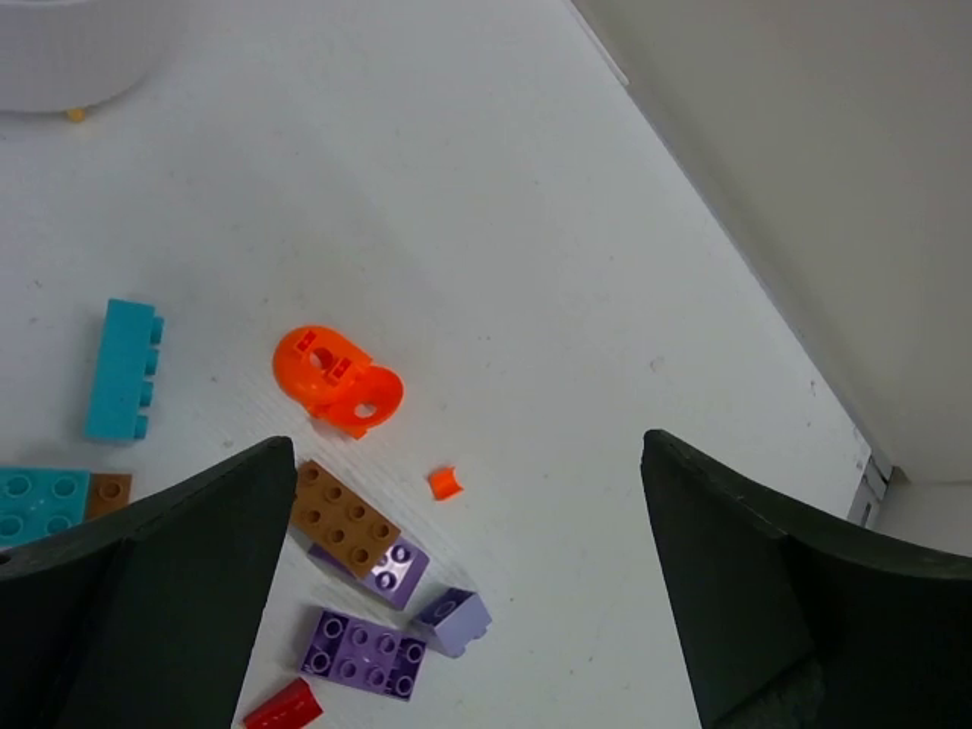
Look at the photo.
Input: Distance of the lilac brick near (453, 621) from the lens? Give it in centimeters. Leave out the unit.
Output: 32.4
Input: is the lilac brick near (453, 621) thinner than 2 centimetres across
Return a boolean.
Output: false
